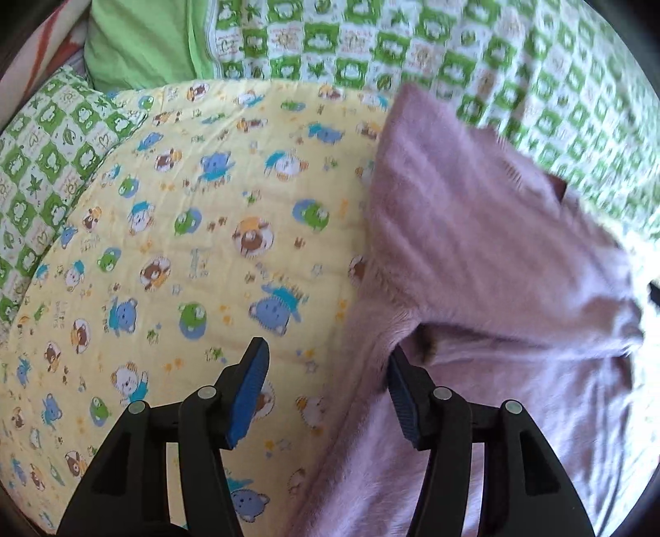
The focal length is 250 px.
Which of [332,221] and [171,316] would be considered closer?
[171,316]

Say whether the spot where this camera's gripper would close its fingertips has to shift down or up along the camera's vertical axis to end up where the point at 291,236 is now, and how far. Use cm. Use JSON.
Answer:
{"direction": "up", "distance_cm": 6.3}

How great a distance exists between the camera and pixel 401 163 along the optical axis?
15.1cm

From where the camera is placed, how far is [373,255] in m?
0.152

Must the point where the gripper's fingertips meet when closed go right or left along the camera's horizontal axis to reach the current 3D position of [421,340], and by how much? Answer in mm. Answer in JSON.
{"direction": "right", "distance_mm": 60}

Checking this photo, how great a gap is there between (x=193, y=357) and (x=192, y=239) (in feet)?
0.281

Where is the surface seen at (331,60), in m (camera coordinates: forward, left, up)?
(0.219, -0.006, 0.253)

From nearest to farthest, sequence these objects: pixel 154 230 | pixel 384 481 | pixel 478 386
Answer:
pixel 384 481
pixel 478 386
pixel 154 230

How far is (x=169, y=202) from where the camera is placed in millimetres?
176

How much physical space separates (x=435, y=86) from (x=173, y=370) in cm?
37.9

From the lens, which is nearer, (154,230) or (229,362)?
(229,362)

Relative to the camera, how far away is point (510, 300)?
0.145 m

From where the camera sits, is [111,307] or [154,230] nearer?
[111,307]

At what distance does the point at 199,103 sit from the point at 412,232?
10.62 inches

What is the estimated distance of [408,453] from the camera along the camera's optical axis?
0.120 m

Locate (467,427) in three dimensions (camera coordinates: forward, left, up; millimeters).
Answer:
(56, -42, -44)

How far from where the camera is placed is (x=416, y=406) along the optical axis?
0.235ft

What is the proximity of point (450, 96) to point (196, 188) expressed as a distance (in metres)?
0.302

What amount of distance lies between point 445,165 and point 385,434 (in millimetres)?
186

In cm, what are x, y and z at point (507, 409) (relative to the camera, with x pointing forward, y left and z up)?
(5.9, -5.9, -4.3)

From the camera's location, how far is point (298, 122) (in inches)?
8.42

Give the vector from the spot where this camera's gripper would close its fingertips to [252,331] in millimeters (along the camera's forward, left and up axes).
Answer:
(20, 45, 2)

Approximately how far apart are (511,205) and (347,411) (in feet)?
0.729

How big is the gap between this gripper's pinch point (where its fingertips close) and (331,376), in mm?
27

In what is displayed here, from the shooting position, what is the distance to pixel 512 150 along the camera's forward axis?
0.752ft

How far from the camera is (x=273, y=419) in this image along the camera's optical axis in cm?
12.7

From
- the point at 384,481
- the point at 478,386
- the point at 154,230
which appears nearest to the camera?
the point at 384,481
